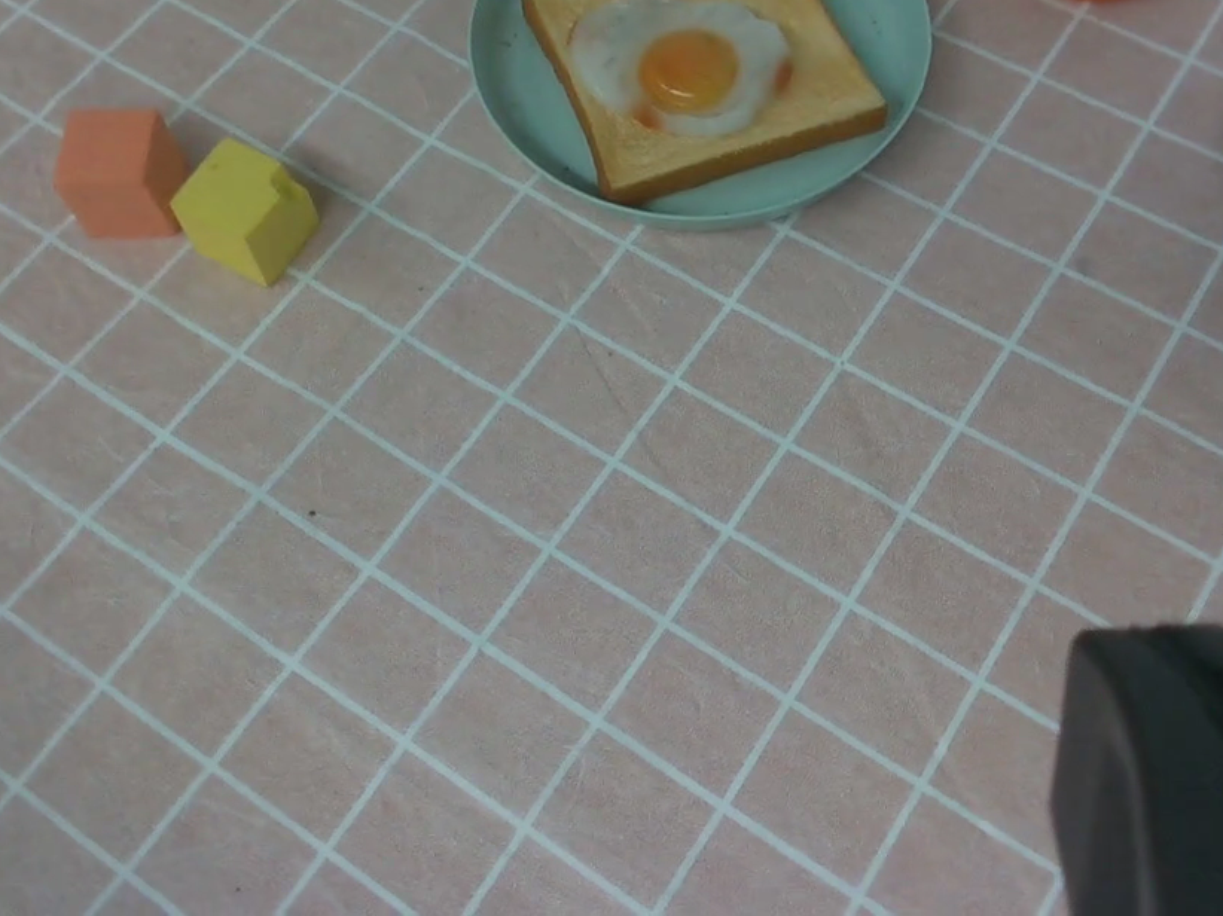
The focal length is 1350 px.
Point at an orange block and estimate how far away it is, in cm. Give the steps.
Location: (118, 167)
Endpoints: (121, 109), (121, 237)
Span in the image = 237 - 109 = 128 px
Physical span ≈ 4.9 cm
Distance from the camera = focal length × physical span / span in the image = 1350 × 4.9 / 128 = 51.7 cm
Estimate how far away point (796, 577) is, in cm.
46.3
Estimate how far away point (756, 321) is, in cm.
51.0
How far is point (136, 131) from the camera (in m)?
0.52
